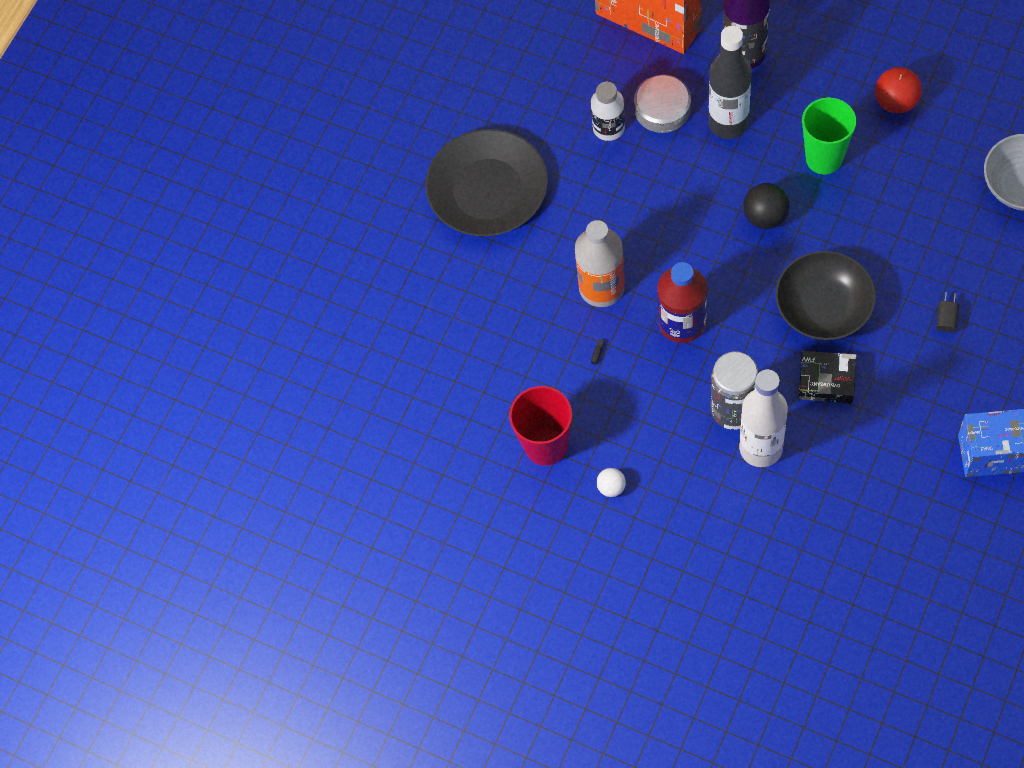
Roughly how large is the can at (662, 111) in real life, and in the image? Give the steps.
Real span: about 8.9 cm
Edge pixels: (662, 75), (662, 132)
Span in the image = 132 - 75 = 57 px
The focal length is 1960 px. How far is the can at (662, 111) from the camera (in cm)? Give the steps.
Distance from the camera = focal length * real span / span in the image = 1960 * 8.9 / 57 = 306.0 cm
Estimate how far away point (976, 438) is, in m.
2.630
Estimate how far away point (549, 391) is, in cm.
267.5
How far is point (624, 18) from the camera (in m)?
3.005
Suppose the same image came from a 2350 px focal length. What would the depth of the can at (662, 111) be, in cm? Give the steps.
Distance from the camera = focal length * real span / span in the image = 2350 * 8.9 / 57 = 366.9 cm
